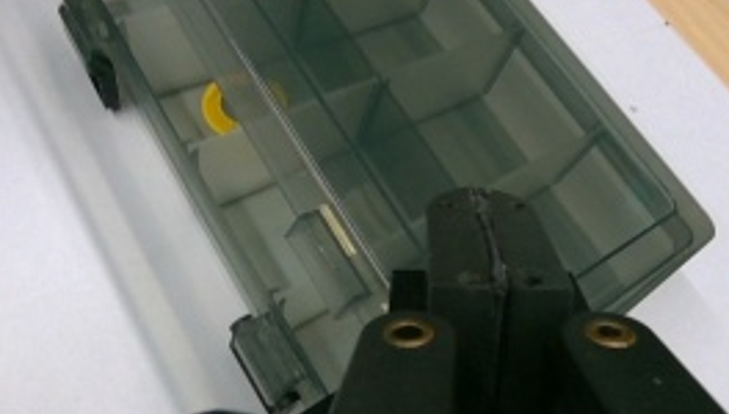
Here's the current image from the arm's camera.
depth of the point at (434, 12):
26.0 cm
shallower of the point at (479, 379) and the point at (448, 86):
The point at (479, 379)
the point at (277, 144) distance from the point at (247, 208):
3.6 cm
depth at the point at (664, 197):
19.1 cm
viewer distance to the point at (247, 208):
20.7 cm
